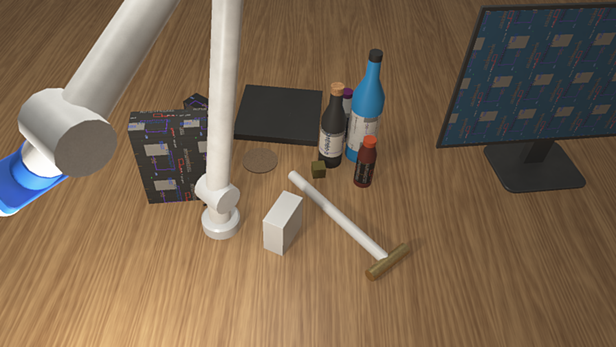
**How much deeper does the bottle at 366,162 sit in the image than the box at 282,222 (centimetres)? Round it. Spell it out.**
fourteen centimetres

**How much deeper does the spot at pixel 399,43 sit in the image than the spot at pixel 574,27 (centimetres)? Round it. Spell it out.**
seventy centimetres

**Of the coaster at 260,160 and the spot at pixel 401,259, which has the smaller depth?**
the spot at pixel 401,259

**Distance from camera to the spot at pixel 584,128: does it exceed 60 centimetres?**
yes

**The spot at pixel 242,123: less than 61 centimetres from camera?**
no

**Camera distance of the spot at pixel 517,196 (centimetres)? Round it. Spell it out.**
one hundred seventeen centimetres

